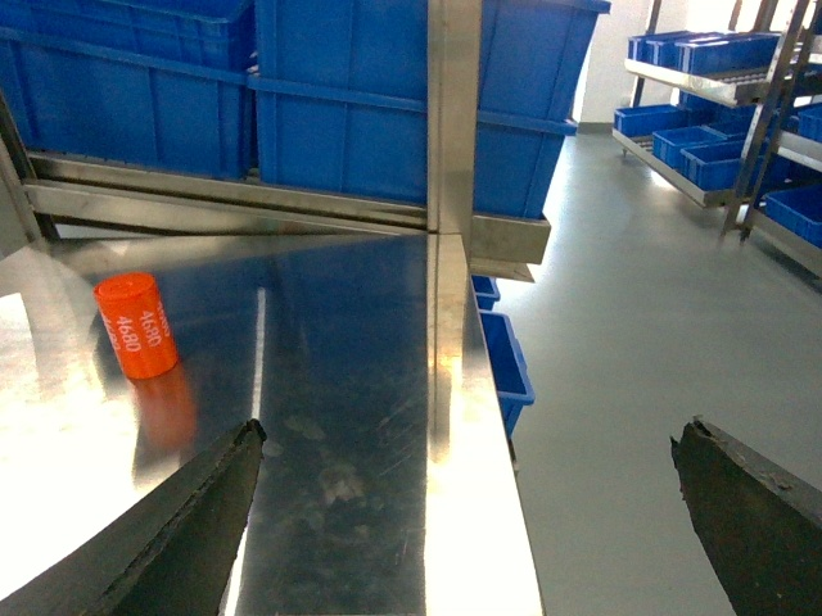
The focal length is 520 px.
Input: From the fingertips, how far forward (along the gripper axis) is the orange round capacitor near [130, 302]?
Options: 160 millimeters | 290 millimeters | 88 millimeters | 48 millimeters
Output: 290 millimeters
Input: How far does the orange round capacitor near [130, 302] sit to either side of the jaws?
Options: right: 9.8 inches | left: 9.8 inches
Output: left: 9.8 inches
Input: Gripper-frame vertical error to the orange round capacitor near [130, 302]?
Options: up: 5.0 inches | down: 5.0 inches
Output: down: 5.0 inches
